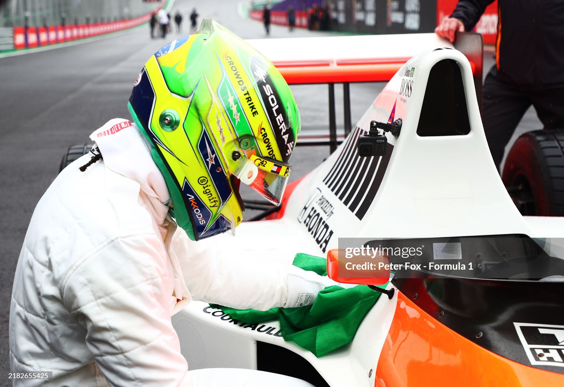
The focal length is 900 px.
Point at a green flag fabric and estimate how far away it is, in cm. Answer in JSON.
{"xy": [318, 316], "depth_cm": 154.0}
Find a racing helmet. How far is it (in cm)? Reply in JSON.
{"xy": [216, 127], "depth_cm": 130.6}
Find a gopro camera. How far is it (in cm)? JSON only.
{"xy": [377, 139], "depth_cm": 150.3}
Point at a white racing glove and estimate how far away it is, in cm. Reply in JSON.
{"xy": [307, 286], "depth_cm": 158.0}
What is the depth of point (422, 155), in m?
1.504
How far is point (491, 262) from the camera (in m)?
1.449
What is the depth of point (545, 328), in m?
1.311
